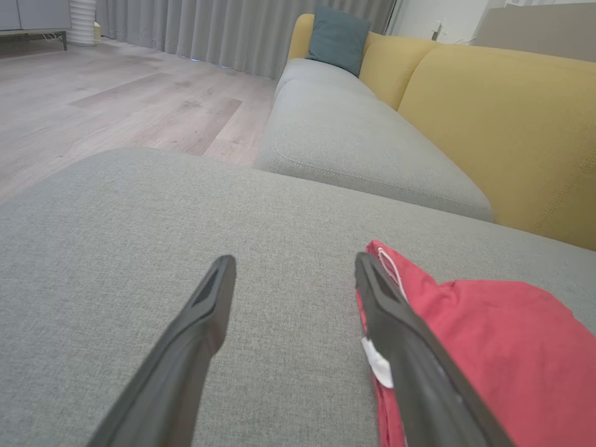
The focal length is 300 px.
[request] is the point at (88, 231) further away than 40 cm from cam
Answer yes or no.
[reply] No
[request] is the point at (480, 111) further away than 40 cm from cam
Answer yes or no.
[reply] Yes
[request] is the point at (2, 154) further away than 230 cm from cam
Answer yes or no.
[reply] No
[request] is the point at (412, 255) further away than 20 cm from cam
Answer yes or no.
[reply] Yes
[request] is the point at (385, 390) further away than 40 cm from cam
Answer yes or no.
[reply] No
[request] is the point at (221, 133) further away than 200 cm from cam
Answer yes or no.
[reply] No
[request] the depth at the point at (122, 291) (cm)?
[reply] About 21.6 cm
